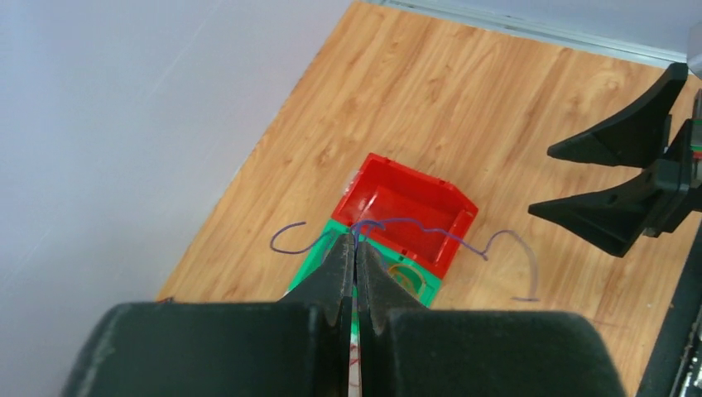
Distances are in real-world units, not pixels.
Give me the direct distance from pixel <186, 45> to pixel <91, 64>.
I'd say 0.131 m.
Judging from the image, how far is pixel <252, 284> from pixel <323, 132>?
Roughly 0.306 m.
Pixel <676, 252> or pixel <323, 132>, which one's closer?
Pixel <676, 252> is the nearer one.
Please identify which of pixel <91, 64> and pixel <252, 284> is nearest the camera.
The closer one is pixel <91, 64>.
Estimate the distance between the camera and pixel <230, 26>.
It's roughly 0.565 m from the lens.
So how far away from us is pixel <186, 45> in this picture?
Pixel <186, 45> sits about 0.519 m away.
